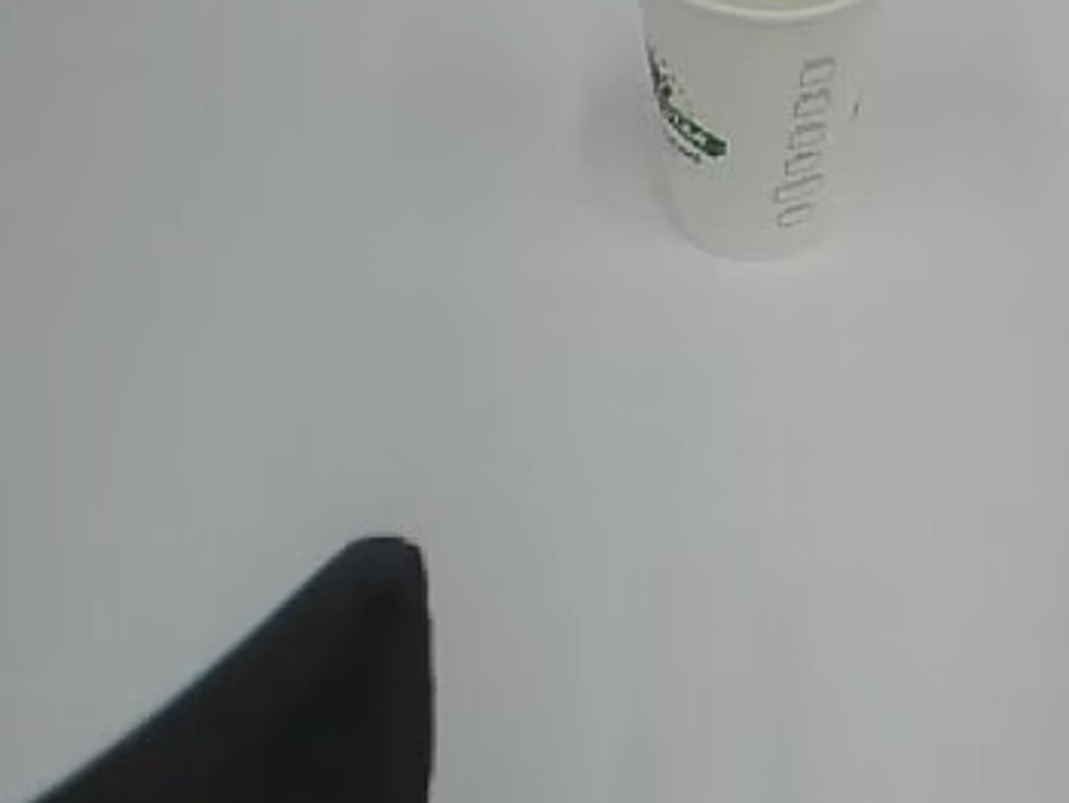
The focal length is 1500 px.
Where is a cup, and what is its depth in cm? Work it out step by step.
Pixel: (762, 53)
Edge pixels: (642, 28), (862, 79)
Span in pixels = √((862 − 642)² + (79 − 28)²) = 226 px
Actual span ≈ 6.9 cm
Depth = focal length × actual span / span in pixels = 1500 × 6.9 / 226 = 45.8 cm
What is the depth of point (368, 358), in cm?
48.1
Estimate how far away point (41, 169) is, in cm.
54.2
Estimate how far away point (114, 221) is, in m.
0.523
